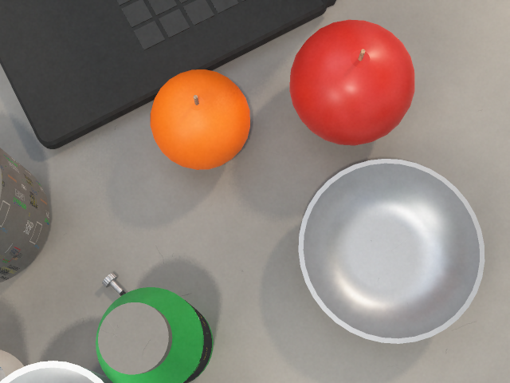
Is the point at (49, 21) less than 20 centimetres from the camera?
Answer: nope
Give the 3D distance separating the bolt at (113, 283) and the point at (414, 49).
Answer: Somewhere around 26.0 centimetres.
How far off is the bowl at (391, 250) from whoever took this picture?
Answer: It's roughly 43.4 centimetres from the lens.
Tell me the distance between the camera and the bolt at (113, 283).
Answer: About 42.6 centimetres.
What's the depth of the bottle at (153, 338) in this frame?
Answer: Somewhere near 28.6 centimetres.
How far off is the point at (146, 302) from the point at (21, 39)?
Answer: I get 24.0 centimetres.
Camera distance of the point at (415, 317)?
Answer: Depth: 41.5 centimetres.
How far off is the point at (21, 39) from whoever took this picture?
Answer: 46.0 centimetres from the camera.
